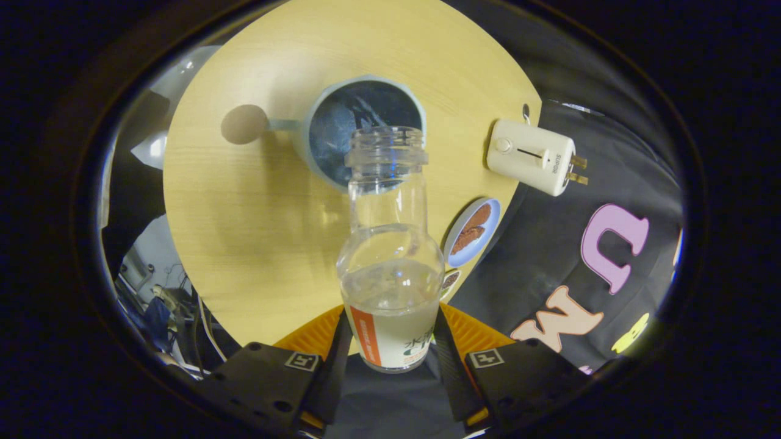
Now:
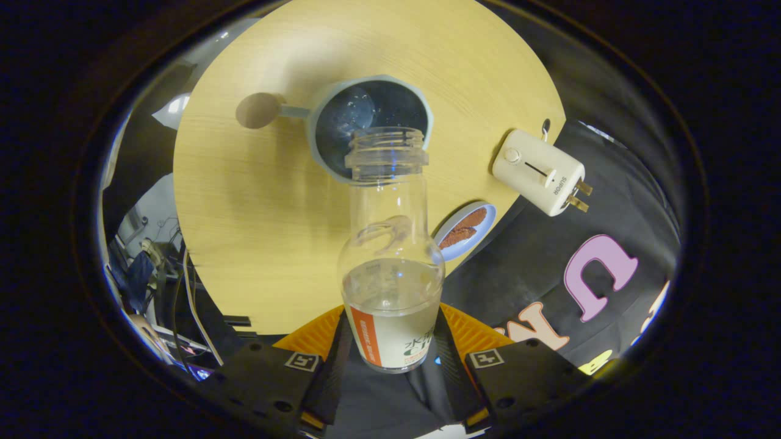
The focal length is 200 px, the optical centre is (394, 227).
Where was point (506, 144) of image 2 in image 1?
[495, 135]
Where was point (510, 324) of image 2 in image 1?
[539, 314]
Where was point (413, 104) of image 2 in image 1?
[403, 104]
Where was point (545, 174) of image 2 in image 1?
[540, 156]
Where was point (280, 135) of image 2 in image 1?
[269, 155]
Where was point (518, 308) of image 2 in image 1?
[544, 297]
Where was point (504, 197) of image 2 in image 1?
[505, 189]
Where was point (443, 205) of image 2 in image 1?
[447, 208]
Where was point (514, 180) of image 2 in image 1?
[510, 168]
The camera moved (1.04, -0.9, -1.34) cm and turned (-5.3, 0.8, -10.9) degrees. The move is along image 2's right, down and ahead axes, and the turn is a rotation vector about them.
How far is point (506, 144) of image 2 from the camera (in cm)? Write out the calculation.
In image 1: (495, 135)
Lens distortion: too large to triangulate
Depth by eye ≈ 30.4 cm
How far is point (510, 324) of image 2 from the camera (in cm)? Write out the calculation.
In image 1: (539, 314)
Lens distortion: too large to triangulate
Depth by eye ≈ 60.3 cm
